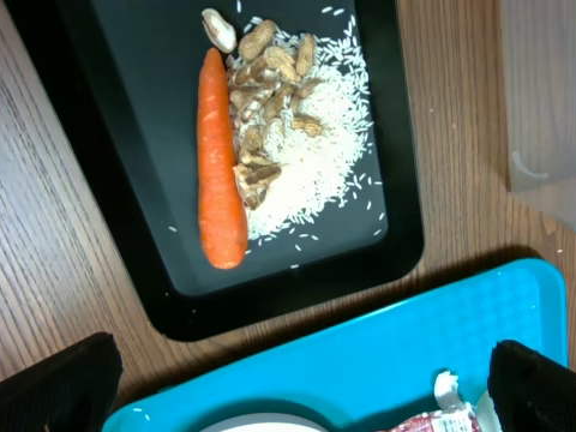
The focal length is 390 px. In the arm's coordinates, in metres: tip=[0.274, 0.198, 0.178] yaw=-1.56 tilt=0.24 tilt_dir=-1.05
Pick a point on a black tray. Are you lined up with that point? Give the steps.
Black tray: pixel (117, 49)
Where the gripper would land: (250, 187)
Offset right in the image ≈ -0.073 m
Offset up in the image ≈ 0.080 m
Image right, in the arm's axes = (cos(yaw), sin(yaw)) = (cos(-1.56), sin(-1.56)) = (0.011, -1.000)
Image up, in the arm's axes = (-sin(yaw), cos(yaw)) = (1.000, 0.011)
Move = offset right · image right + offset up · image up = -0.073 · (0.011, -1.000) + 0.080 · (1.000, 0.011) = (0.079, 0.074) m
New position = tip + move = (0.274, 0.198) + (0.079, 0.074) = (0.353, 0.272) m
Length of the move = √(0.079² + 0.074²) = 0.108 m
Lined up (within 0.02 m)? 0.108 ≥ 0.02, so no
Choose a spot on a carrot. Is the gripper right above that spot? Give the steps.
Carrot: pixel (221, 205)
Where the gripper would land: (250, 187)
Offset right in the image ≈ -0.019 m
Offset up in the image ≈ -0.011 m
Image right, in the arm's axes = (cos(yaw), sin(yaw)) = (cos(-1.56), sin(-1.56)) = (0.011, -1.000)
Image up, in the arm's axes = (-sin(yaw), cos(yaw)) = (1.000, 0.011)
Move = offset right · image right + offset up · image up = -0.019 · (0.011, -1.000) + (-0.011) · (1.000, 0.011) = (-0.011, 0.019) m
New position = tip + move = (0.274, 0.198) + (-0.011, 0.019) = (0.263, 0.217) m
Length of the move = √((-0.011)² + 0.019²) = 0.022 m
Lined up (within 0.02 m)? 0.022 ≥ 0.02, so no
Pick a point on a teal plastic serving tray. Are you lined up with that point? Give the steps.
Teal plastic serving tray: pixel (346, 378)
Where the gripper would land: (250, 187)
Offset right in the image ≈ 0.078 m
Offset up in the image ≈ -0.186 m
Image right, in the arm's axes = (cos(yaw), sin(yaw)) = (cos(-1.56), sin(-1.56)) = (0.011, -1.000)
Image up, in the arm's axes = (-sin(yaw), cos(yaw)) = (1.000, 0.011)
Move = offset right · image right + offset up · image up = 0.078 · (0.011, -1.000) + (-0.186) · (1.000, 0.011) = (-0.185, -0.080) m
New position = tip + move = (0.274, 0.198) + (-0.185, -0.080) = (0.089, 0.118) m
Length of the move = √((-0.185)² + (-0.080)²) = 0.202 m
Lined up (within 0.02 m)? 0.202 ≥ 0.02, so no
